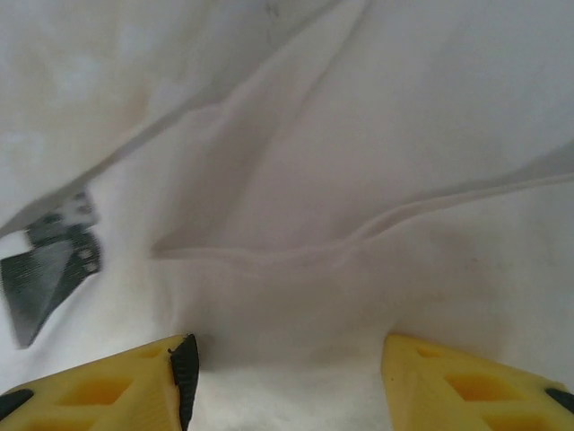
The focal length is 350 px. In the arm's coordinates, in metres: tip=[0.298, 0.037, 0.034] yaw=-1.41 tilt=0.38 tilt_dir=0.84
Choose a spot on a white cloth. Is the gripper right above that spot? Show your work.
White cloth: at (375, 186)
Spot straight below the gripper: (294, 342)
Error right in the image ≈ 0.020 m
Error up in the image ≈ 0.043 m
Image right, in the arm's axes = (cos(yaw), sin(yaw)) = (cos(-1.41), sin(-1.41)) = (0.160, -0.987)
Image up, in the arm's axes = (-sin(yaw), cos(yaw)) = (0.987, 0.160)
Move = error right * image right + error up * image up = 0.020 * (0.160, -0.987) + 0.043 * (0.987, 0.160) = (0.046, -0.013) m
New position = tip + move = (0.298, 0.037) + (0.046, -0.013) = (0.344, 0.024) m
Distance to move = sqrt(0.046^2 + (-0.013)^2) = 0.048 m
Lined up (within 0.02 m)? 0.048 >= 0.02, so no
